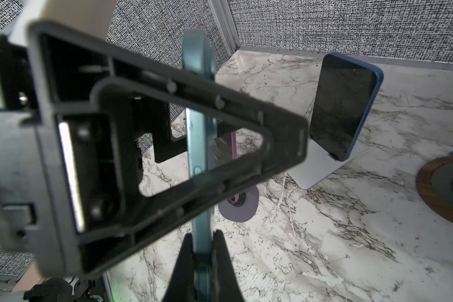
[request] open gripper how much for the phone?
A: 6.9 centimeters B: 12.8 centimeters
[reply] A
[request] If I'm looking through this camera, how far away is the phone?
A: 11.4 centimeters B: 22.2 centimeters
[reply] B
